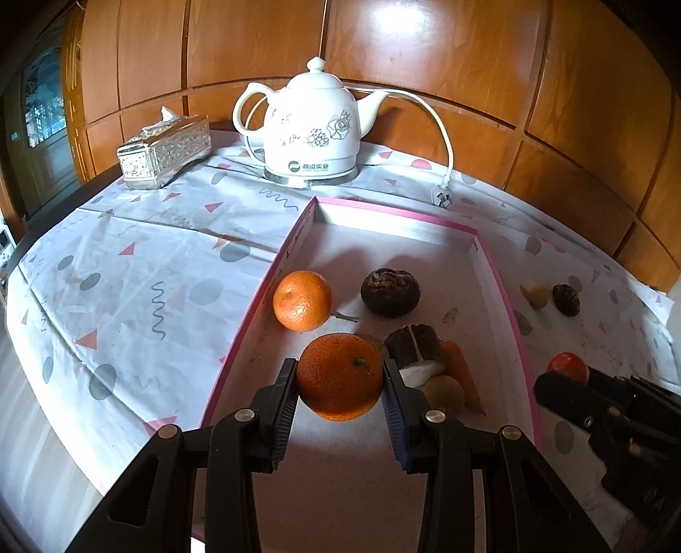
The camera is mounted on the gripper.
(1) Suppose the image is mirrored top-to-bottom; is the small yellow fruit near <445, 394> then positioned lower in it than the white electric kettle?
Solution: no
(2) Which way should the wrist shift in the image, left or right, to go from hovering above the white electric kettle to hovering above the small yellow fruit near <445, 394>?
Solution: right
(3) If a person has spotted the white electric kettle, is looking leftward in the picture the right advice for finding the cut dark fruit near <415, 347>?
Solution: no
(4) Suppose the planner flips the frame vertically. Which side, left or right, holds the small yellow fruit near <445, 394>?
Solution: right
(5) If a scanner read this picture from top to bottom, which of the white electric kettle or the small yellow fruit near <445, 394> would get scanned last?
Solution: the small yellow fruit
